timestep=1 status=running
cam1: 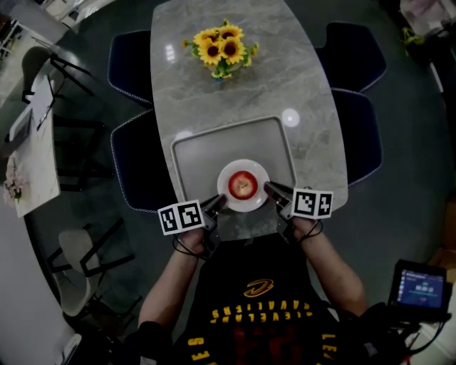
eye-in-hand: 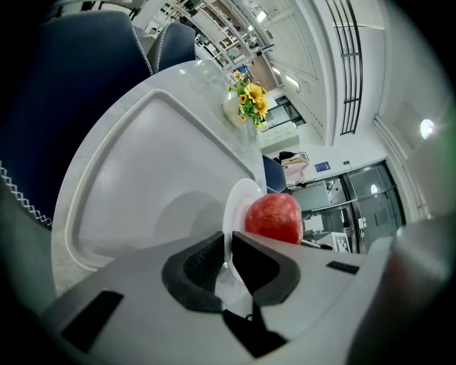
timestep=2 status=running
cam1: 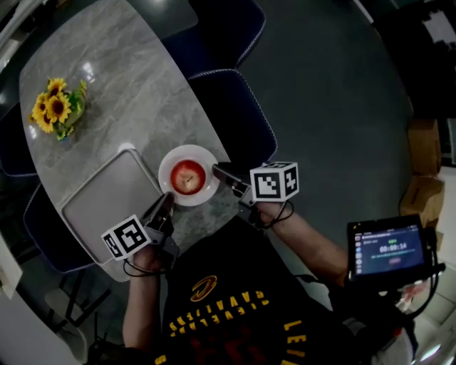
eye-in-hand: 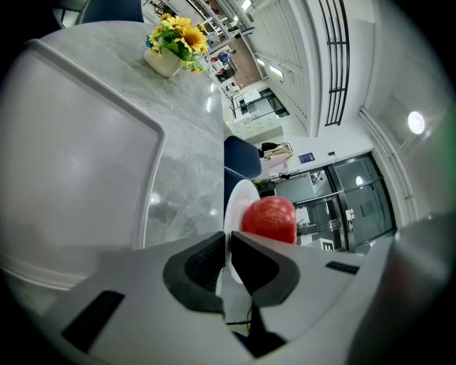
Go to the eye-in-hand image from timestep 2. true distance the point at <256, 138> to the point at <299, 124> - 1.8 m
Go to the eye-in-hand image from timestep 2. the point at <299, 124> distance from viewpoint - 3.3 m
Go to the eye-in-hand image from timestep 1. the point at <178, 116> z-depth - 0.2 m
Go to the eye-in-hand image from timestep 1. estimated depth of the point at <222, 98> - 0.4 m
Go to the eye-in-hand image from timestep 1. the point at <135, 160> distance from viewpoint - 0.1 m
